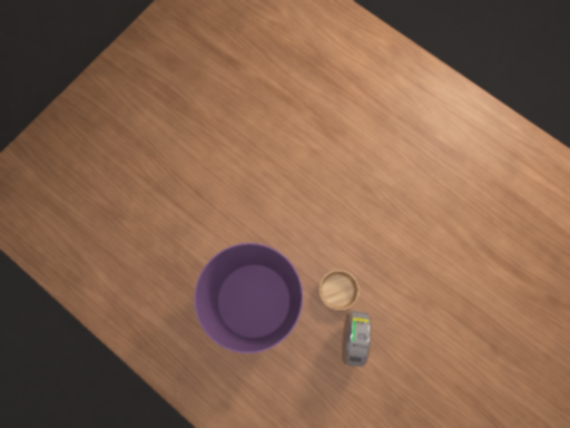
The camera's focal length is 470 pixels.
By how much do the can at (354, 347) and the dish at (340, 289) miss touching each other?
roughly 0.9 cm

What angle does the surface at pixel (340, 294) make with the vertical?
roughly 90°

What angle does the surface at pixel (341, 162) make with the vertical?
roughly 90°

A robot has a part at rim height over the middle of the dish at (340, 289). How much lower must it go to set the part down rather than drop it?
roughly 1.9 cm

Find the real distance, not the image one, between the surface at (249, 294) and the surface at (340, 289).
roughly 15.7 cm

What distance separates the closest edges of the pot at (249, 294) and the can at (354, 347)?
roughly 8.3 cm

